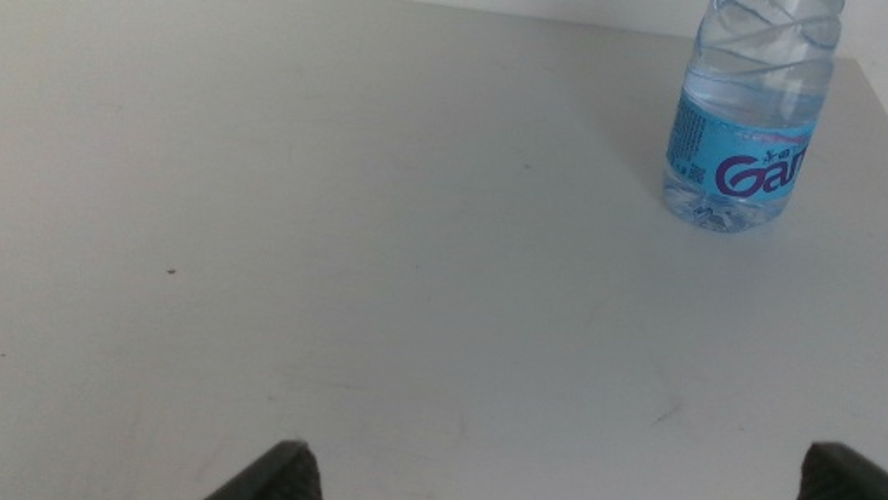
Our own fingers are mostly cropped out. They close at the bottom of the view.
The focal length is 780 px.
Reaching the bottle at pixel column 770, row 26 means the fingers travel 4.0in to the right, 2.2in up and 10.3in forward.
